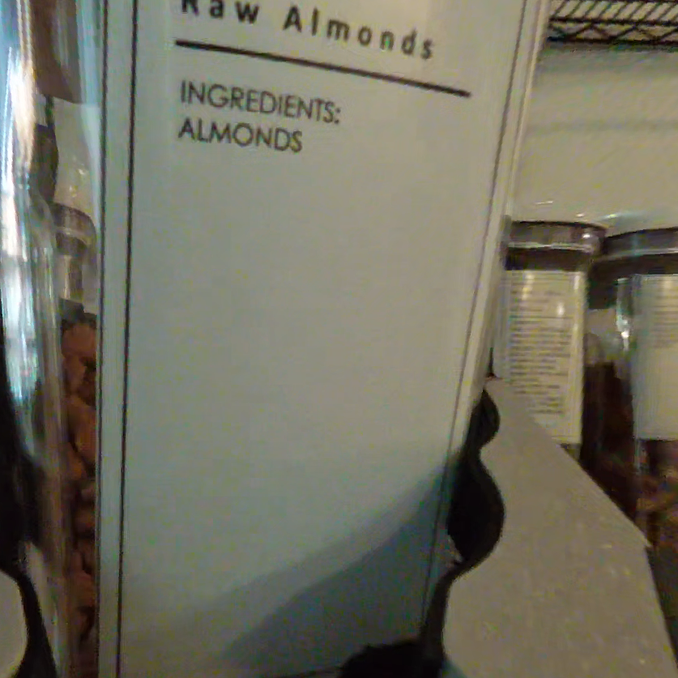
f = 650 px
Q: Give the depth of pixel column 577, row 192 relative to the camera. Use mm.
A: 979 millimeters
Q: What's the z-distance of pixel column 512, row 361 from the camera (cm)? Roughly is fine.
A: 47 centimeters
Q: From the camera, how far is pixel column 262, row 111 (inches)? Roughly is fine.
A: 4 inches
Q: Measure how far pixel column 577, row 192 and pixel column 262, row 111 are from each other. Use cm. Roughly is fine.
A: 95 centimeters
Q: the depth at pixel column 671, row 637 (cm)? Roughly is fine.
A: 8 centimeters
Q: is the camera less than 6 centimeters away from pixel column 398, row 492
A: no
